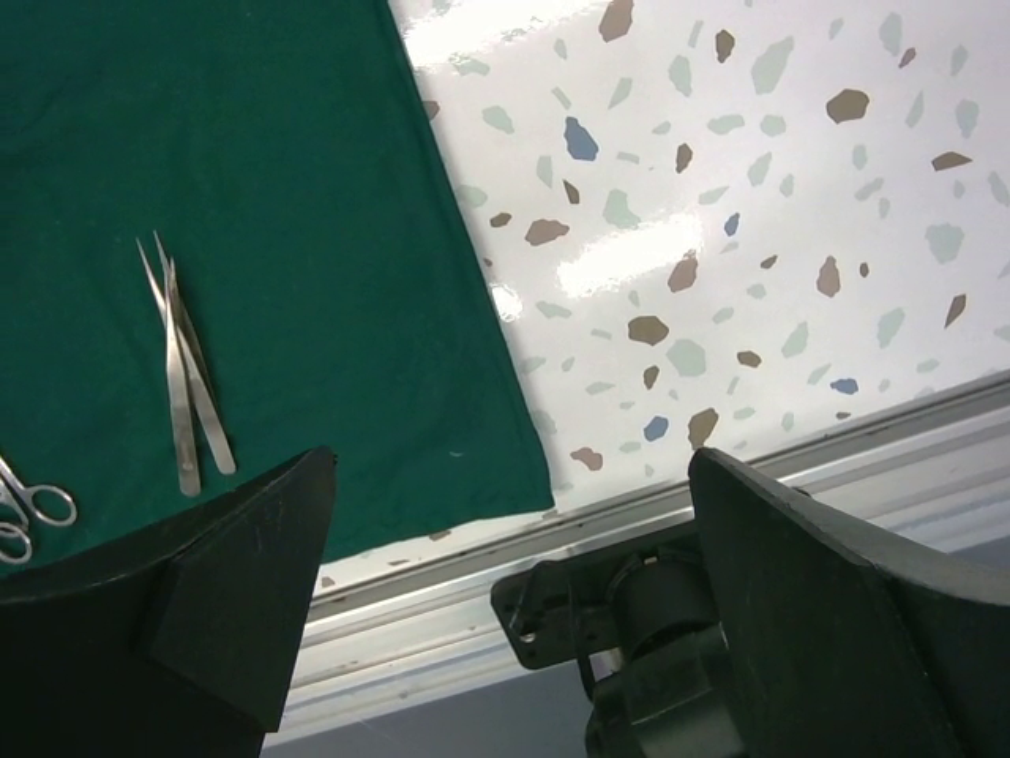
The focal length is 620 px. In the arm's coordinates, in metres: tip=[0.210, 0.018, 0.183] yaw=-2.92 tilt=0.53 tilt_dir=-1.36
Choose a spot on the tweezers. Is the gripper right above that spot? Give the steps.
Tweezers: pixel (183, 356)
Going straight down, the gripper lands at: (513, 304)
Error right in the image ≈ -0.168 m
Error up in the image ≈ -0.025 m
Image right, in the arm's axes = (cos(yaw), sin(yaw)) = (cos(-2.92), sin(-2.92)) = (-0.976, -0.220)
Image up, in the arm's axes = (-sin(yaw), cos(yaw)) = (0.220, -0.976)
Move = error right · image right + error up · image up = -0.168 · (-0.976, -0.220) + (-0.025) · (0.220, -0.976) = (0.158, 0.061) m
New position = tip + move = (0.210, 0.018) + (0.158, 0.061) = (0.368, 0.079) m
Distance to move = √(0.158² + 0.061²) = 0.169 m
Lined up (within 0.02 m)? 0.169 ≥ 0.02, so no
